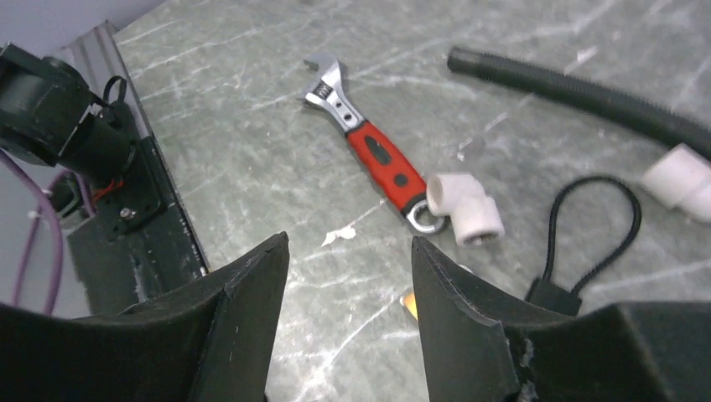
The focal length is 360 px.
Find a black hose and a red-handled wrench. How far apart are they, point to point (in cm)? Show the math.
Black hose: pixel (628, 110), depth ≈ 30.1 cm
Red-handled wrench: pixel (396, 176), depth ≈ 32.8 cm
Gap in the image plane ≈ 20.0 cm
Depth gap = 32.8 - 30.1 = 2.7 cm
Total distance = √(gap in the image plane² + depth gap²) = √(20.0² + 2.7²) = 20.2 cm
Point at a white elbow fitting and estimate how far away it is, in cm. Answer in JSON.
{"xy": [458, 198], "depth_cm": 28.4}
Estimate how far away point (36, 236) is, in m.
0.415
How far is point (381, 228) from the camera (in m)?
0.327
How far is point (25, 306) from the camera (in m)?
0.378
